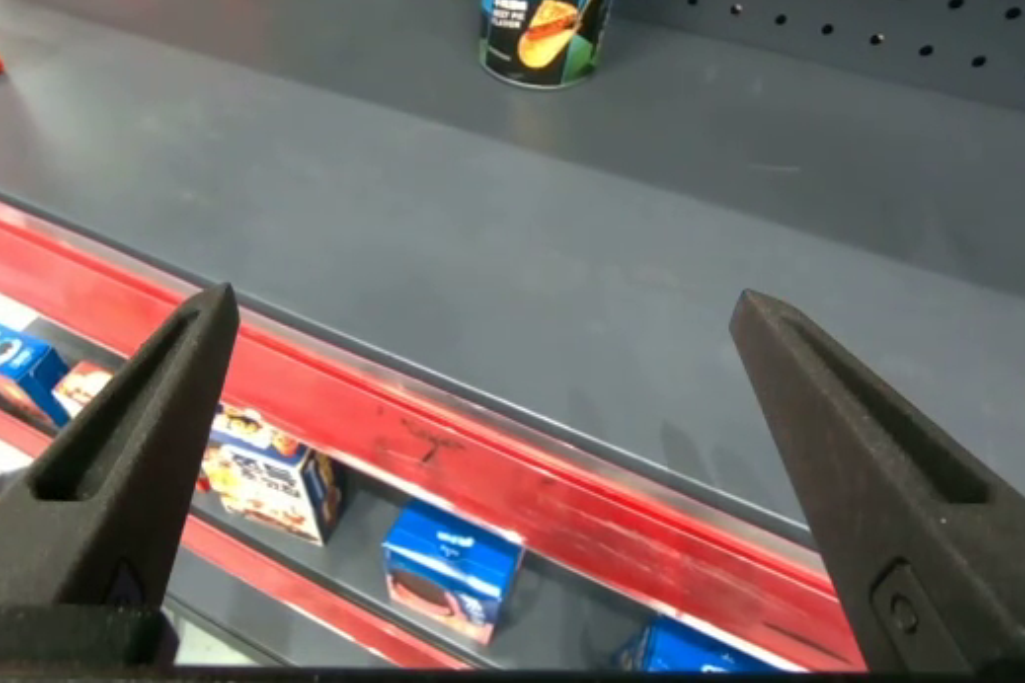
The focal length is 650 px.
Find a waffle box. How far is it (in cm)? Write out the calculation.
Position in the image: (453, 563)
Edge pixels: (386, 539), (505, 597)
Size in pixels = sqrt((505 - 386)**2 + (597 - 539)**2) = 132 px
Real size ~ 9.4 cm
Distance = focal length * real size / size in pixels = 650 * 9.4 / 132 = 46.3 cm
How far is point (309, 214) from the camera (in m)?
0.30
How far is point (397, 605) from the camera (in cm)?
55.8
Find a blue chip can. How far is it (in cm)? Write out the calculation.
Position in the image: (546, 8)
Edge pixels: (482, 30), (603, 30)
Size in pixels = 603 - 482 = 121 px
Real size ~ 6.7 cm
Distance = focal length * real size / size in pixels = 650 * 6.7 / 121 = 36.0 cm
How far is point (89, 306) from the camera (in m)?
0.30
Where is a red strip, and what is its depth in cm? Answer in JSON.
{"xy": [601, 528], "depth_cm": 25.0}
